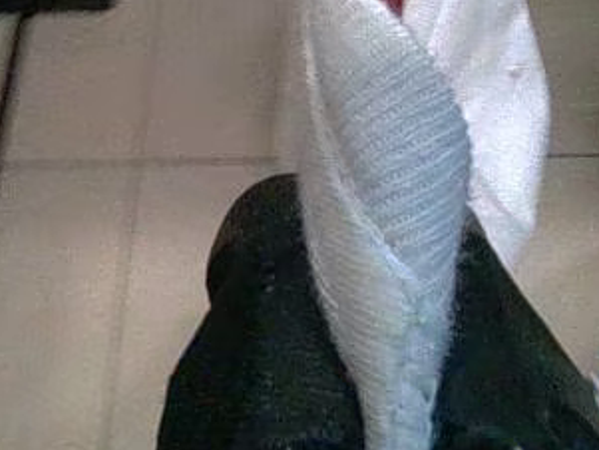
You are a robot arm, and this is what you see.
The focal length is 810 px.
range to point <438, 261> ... 6 cm
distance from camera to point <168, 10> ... 96 cm
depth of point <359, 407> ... 6 cm
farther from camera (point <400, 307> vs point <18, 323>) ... point <18, 323>
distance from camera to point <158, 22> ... 96 cm
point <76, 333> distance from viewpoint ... 92 cm
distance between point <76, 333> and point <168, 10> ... 40 cm
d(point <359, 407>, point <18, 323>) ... 94 cm
